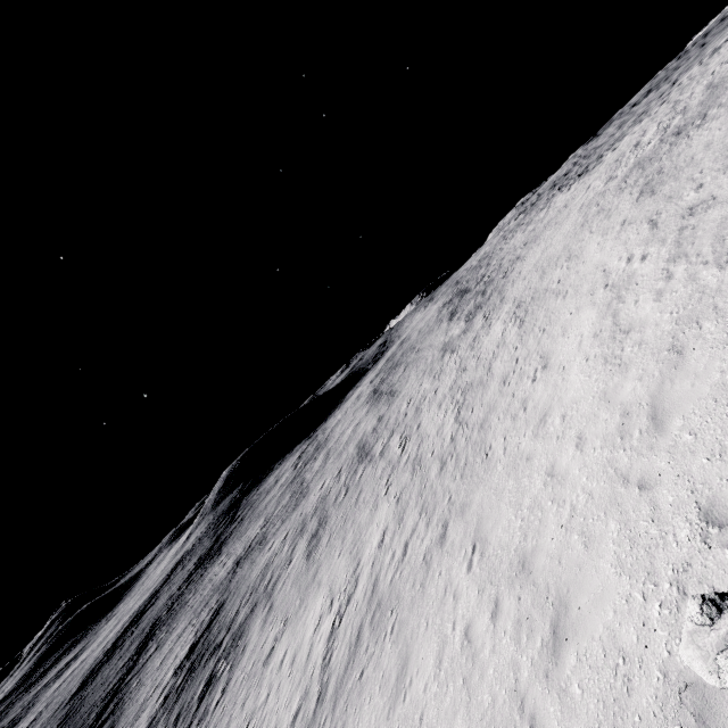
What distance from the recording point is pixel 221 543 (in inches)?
2258

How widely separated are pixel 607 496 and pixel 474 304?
3001 cm

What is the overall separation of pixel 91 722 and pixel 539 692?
56.3 m

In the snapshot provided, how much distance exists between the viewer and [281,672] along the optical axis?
18.3 meters

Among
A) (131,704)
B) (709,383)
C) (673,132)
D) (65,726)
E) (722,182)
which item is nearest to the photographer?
(709,383)

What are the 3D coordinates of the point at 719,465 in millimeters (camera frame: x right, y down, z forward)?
(5150, 1475, 5273)

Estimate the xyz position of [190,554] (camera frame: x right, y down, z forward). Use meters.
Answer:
(-32.05, 35.20, 67.25)

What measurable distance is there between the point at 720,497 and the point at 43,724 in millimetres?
83649

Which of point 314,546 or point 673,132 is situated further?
point 314,546

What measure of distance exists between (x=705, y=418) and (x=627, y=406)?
192 centimetres

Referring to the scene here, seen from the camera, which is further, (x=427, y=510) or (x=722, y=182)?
(x=427, y=510)

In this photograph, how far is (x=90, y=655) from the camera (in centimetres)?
6481

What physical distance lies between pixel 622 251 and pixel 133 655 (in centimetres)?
6507

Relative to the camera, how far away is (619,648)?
521 cm

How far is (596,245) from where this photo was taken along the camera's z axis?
626 inches

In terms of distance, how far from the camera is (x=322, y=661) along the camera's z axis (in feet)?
50.4

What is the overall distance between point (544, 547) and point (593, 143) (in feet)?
261

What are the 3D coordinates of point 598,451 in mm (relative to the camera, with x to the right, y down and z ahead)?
(5064, 1876, 7848)

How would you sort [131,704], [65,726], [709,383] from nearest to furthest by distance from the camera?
[709,383], [131,704], [65,726]

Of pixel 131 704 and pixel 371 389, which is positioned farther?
pixel 371 389

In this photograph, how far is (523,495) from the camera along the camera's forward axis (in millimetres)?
9594

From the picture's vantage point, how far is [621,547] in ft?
19.9

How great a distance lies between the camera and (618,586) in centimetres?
574
